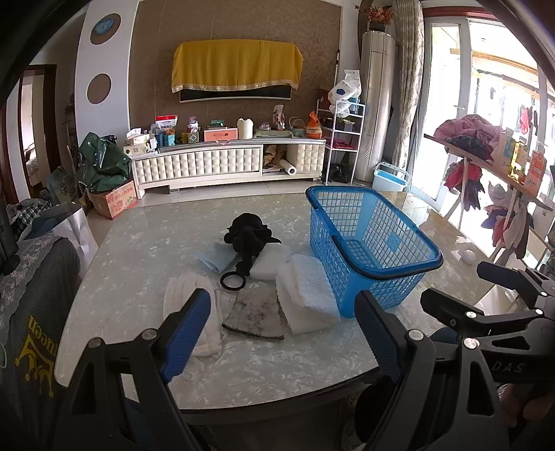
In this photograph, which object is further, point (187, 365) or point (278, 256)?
point (278, 256)

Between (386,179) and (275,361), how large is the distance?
2011 mm

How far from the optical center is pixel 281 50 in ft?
4.612

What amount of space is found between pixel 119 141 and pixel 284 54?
1747 mm

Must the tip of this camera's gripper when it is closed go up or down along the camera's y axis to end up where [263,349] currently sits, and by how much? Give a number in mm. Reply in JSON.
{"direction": "down", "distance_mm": 136}

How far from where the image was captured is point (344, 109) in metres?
1.596

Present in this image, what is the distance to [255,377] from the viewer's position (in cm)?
24.0

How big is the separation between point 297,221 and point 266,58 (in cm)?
173.5

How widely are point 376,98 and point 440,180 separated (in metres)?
1.029

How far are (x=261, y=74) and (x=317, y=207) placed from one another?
1782 mm

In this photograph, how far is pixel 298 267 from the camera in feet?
1.218

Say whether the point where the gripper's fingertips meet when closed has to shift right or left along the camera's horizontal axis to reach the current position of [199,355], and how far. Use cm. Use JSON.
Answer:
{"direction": "left", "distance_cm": 11.6}

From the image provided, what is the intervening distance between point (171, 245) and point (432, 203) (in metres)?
2.279

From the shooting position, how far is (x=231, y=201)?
2.149 ft

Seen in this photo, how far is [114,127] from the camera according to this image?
4.484 feet

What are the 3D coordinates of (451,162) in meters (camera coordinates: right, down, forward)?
(1.628, -0.667, 1.451)

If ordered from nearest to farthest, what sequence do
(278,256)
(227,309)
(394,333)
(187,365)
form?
(394,333)
(187,365)
(227,309)
(278,256)

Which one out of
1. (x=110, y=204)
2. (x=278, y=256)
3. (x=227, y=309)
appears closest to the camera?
(x=227, y=309)

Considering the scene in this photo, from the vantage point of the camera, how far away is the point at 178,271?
1.284 ft

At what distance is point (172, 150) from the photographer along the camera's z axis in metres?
1.443

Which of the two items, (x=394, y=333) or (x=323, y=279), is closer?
(x=394, y=333)

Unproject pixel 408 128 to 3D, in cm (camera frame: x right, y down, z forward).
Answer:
(130.6, -106.5, 168.7)

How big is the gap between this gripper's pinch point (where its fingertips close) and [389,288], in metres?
0.216

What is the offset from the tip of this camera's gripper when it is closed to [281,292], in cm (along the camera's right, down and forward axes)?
(0.3, 6.7, 21.9)

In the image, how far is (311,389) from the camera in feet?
0.742

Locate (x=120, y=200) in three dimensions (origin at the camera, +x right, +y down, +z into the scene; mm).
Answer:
(-1245, -256, 1307)
